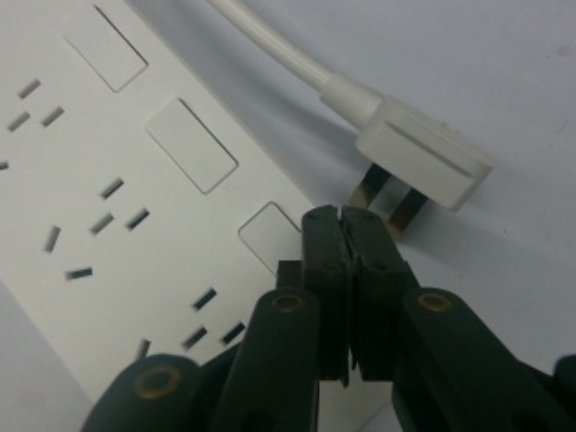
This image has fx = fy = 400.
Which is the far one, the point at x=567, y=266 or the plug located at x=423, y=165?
point at x=567, y=266
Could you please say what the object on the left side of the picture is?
A white power strip with switches.
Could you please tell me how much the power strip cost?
I'm sorry, but the photo can't tell me its price.
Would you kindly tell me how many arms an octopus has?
Eight arms.
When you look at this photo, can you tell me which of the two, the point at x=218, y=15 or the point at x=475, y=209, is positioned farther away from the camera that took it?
point at x=218, y=15
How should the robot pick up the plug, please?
Grip its plastic body, not the prongs.
